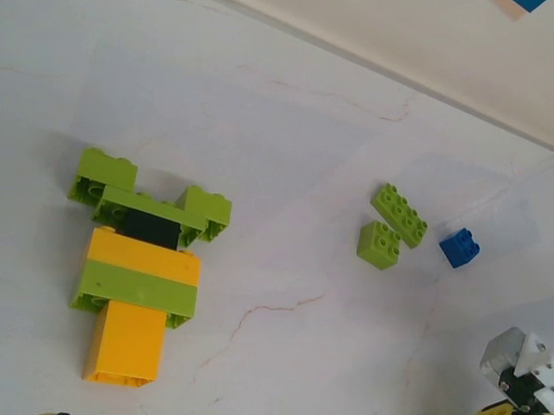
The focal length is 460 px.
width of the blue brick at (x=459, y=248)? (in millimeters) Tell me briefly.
The span of the blue brick at (x=459, y=248) from edge to edge is 32mm.
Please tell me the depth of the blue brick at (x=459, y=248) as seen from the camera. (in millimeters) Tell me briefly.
The blue brick at (x=459, y=248) has a depth from the camera of 465mm.
